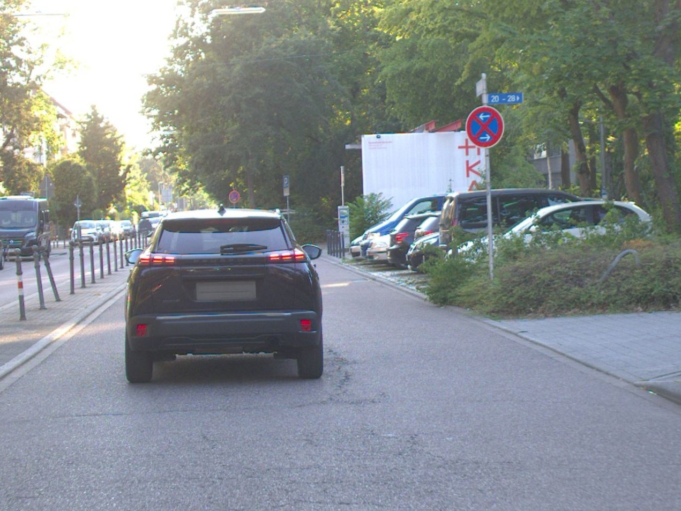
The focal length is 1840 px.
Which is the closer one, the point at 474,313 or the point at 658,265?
the point at 658,265

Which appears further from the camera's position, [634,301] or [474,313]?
[474,313]

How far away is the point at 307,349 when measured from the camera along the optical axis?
51.1 ft

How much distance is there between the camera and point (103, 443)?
1228 cm

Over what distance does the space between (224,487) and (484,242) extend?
18903 mm

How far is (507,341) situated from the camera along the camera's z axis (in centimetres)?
2072

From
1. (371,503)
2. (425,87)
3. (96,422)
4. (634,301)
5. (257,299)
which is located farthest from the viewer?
(425,87)

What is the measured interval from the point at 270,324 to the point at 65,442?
330 cm

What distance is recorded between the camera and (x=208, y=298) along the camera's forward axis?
15.5m

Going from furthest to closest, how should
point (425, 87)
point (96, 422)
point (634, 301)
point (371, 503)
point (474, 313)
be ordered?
point (425, 87) > point (474, 313) > point (634, 301) > point (96, 422) > point (371, 503)

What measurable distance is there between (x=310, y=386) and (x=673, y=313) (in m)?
7.73

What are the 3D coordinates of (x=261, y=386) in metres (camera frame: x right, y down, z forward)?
(-0.69, 1.13, 16.01)

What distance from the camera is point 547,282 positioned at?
2475cm

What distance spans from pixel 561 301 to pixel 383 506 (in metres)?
15.2

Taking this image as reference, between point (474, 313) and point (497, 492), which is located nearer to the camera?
point (497, 492)

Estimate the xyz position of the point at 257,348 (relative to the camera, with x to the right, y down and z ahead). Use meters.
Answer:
(-0.70, 0.78, 15.45)

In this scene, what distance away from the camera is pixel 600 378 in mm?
16122

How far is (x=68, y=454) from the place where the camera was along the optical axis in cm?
1167

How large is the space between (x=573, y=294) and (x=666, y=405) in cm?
1018

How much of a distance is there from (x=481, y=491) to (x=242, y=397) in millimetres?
5395

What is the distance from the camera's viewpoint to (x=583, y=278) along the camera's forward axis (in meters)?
24.4

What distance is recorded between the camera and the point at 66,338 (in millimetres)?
22423

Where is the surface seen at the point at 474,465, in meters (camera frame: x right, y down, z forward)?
(0.79, 1.23, 10.84)
